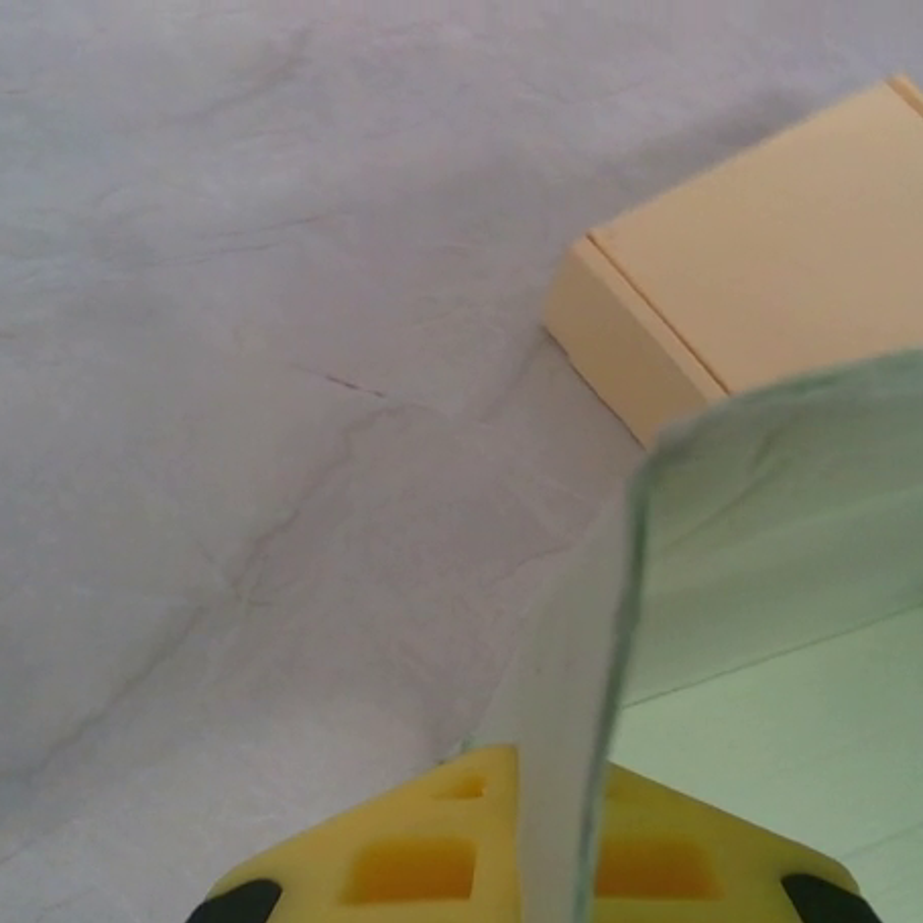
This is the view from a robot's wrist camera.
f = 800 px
[request] Measure how far the tan box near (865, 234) sits above or below the gripper's centerline in the wrist view. (Unit: metres) Tell me briefly.
[reply] Go 0.036 m up.
[request] Would the tan box remain out ahead of the end effector after it moves 0.3 m forward? Yes or no?
[reply] no
[request] The tan box - right of the hand or not? Yes or no?
[reply] yes
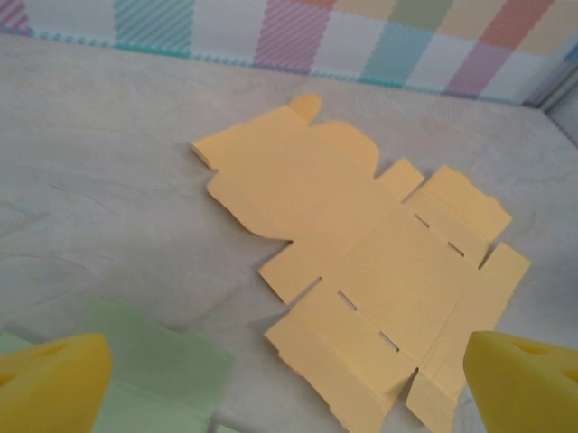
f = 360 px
[request] Would the yellow paper box near (410, 283) remain out ahead of the end effector after it moves 0.1 m forward? Yes or no?
[reply] yes
[request] The yellow paper box near (410, 283) - right of the hand or not? Yes or no?
[reply] yes
